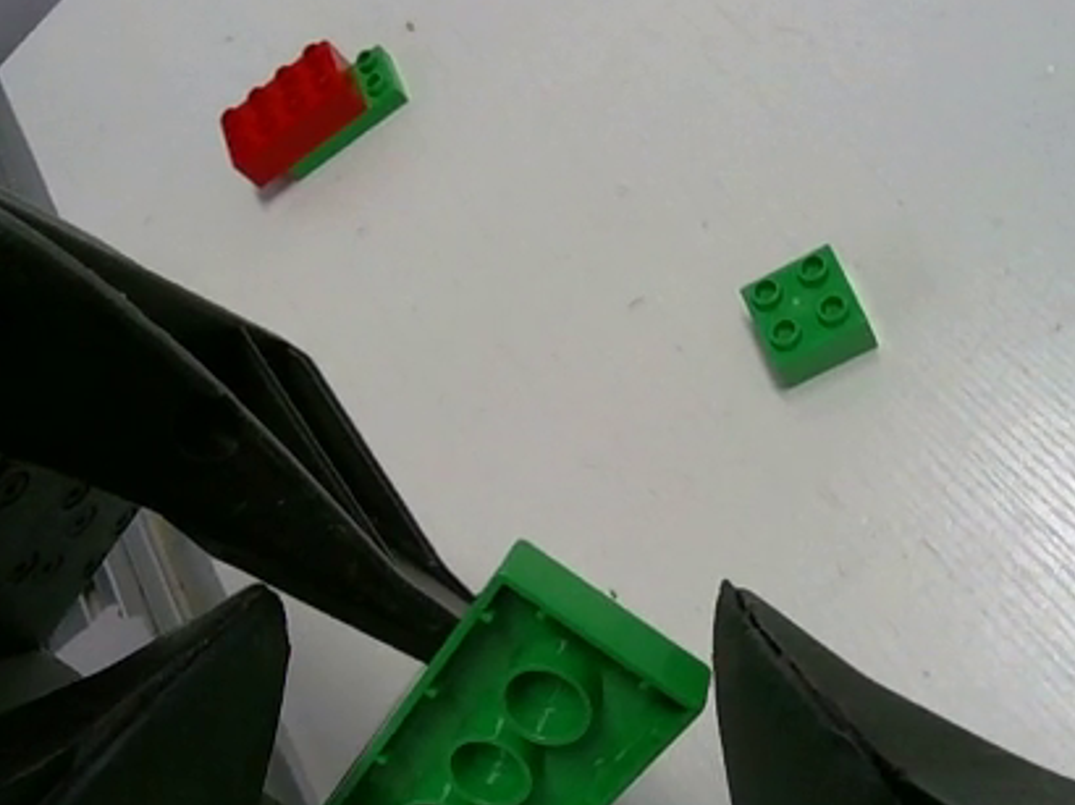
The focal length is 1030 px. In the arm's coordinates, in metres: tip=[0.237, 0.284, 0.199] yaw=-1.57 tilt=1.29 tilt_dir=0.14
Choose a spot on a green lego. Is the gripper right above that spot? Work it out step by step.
Green lego: at (549, 698)
Going straight down, the gripper lands at: (497, 611)
Offset right in the picture ~ 0.008 m
Offset up in the picture ~ -0.013 m
Picture right, in the arm's axes = (cos(yaw), sin(yaw)) = (cos(-1.57), sin(-1.57)) = (0.001, -1.000)
Picture up, in the arm's axes = (-sin(yaw), cos(yaw)) = (1.000, 0.001)
Move = offset right * picture right + offset up * picture up = 0.008 * (0.001, -1.000) + (-0.013) * (1.000, 0.001) = (-0.013, -0.008) m
Goal = tip + move = (0.237, 0.284) + (-0.013, -0.008) = (0.224, 0.276) m
Length of the move = sqrt((-0.013)**2 + (-0.008)**2) = 0.015 m
Lined up (within 0.02 m)? 0.015 < 0.02, so yes
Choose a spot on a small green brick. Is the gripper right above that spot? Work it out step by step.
Small green brick: at (373, 69)
Going straight down, the gripper lands at: (497, 611)
Offset right in the picture ~ -0.158 m
Offset up in the picture ~ 0.308 m
Picture right, in the arm's axes = (cos(yaw), sin(yaw)) = (cos(-1.57), sin(-1.57)) = (0.001, -1.000)
Picture up, in the arm's axes = (-sin(yaw), cos(yaw)) = (1.000, 0.001)
Move = offset right * picture right + offset up * picture up = -0.158 * (0.001, -1.000) + 0.308 * (1.000, 0.001) = (0.308, 0.158) m
Goal = tip + move = (0.237, 0.284) + (0.308, 0.158) = (0.545, 0.442) m
Length of the move = sqrt(0.308**2 + 0.158**2) = 0.346 m
Lined up (within 0.02 m)? 0.346 >= 0.02, so no
